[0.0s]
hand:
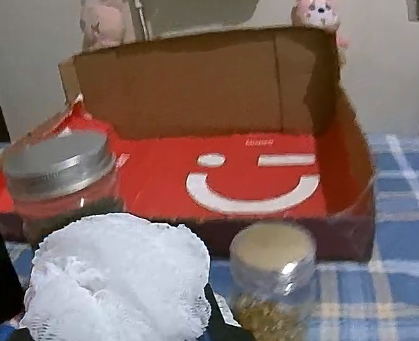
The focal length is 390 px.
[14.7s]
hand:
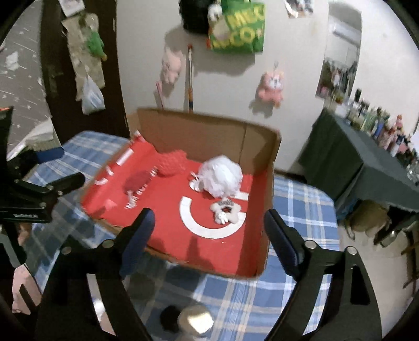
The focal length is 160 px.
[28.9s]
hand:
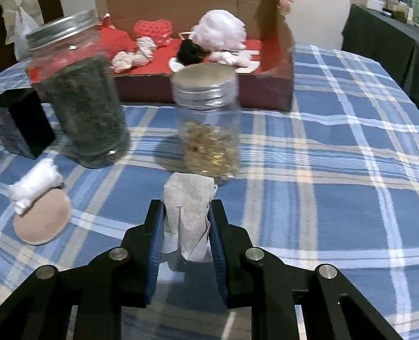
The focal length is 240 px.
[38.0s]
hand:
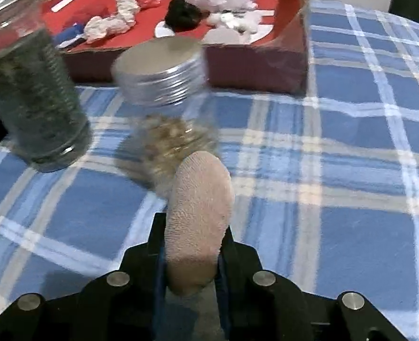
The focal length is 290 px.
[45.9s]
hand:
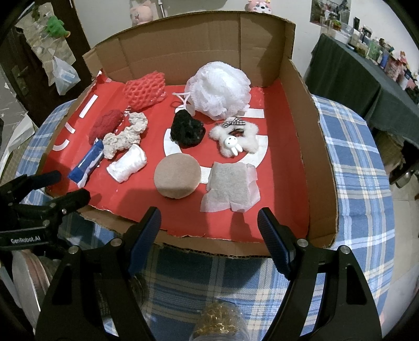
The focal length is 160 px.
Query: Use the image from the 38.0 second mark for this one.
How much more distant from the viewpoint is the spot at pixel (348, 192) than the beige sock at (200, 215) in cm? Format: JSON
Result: {"value_cm": 5.6}
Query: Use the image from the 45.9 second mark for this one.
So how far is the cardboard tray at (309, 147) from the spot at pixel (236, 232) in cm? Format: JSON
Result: {"value_cm": 10.7}
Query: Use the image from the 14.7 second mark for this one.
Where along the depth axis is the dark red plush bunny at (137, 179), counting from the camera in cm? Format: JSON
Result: {"value_cm": 33.9}
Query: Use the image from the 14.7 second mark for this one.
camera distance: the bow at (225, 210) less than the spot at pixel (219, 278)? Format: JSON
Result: {"value": false}
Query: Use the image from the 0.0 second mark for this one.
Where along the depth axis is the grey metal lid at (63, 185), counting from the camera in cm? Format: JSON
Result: {"value_cm": 16.6}
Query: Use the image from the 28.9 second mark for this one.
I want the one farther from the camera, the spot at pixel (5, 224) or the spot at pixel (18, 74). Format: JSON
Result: {"value": "spot at pixel (18, 74)"}
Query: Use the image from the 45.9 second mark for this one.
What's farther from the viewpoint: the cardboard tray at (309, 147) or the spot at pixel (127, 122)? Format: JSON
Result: {"value": "spot at pixel (127, 122)"}
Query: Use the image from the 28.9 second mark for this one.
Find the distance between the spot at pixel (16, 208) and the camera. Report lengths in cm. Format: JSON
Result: {"value_cm": 14.7}
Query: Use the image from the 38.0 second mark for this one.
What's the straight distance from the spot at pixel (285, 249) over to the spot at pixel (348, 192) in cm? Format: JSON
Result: {"value_cm": 5.0}
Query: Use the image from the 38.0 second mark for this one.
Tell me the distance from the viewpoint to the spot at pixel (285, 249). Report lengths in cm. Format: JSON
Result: {"value_cm": 13.4}
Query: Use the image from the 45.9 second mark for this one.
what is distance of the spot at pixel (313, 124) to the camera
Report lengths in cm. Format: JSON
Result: {"value_cm": 12.0}
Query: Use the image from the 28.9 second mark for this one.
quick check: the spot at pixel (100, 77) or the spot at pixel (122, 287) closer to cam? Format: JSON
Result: {"value": "spot at pixel (122, 287)"}
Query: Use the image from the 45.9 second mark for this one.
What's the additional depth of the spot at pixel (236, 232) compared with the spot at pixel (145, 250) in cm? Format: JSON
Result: {"value_cm": 6.8}
